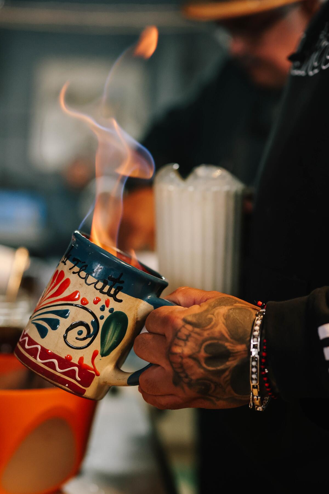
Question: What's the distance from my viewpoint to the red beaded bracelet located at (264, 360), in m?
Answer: ~0.465m

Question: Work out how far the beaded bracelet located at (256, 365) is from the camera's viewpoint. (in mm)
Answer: ~468mm

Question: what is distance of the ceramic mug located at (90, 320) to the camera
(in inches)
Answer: ~19.5in

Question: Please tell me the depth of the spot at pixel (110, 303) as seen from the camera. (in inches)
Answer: ~19.5in

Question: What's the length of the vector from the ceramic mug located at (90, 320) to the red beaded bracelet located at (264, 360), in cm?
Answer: ~13.0cm

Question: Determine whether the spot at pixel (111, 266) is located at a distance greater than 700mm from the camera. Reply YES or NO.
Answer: NO

